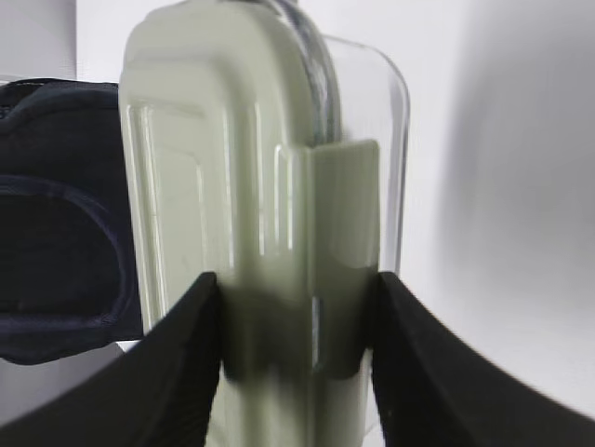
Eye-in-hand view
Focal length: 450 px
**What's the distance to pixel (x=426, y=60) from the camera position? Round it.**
10 inches.

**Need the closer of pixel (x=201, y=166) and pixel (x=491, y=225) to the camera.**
Pixel (x=201, y=166).

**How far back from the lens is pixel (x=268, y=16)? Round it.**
4 inches.

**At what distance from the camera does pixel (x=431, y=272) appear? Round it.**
10 inches.

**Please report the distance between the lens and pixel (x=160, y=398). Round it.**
3 inches.

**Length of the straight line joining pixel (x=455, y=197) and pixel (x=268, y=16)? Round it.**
7 inches.

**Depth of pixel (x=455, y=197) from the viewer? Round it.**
9 inches.

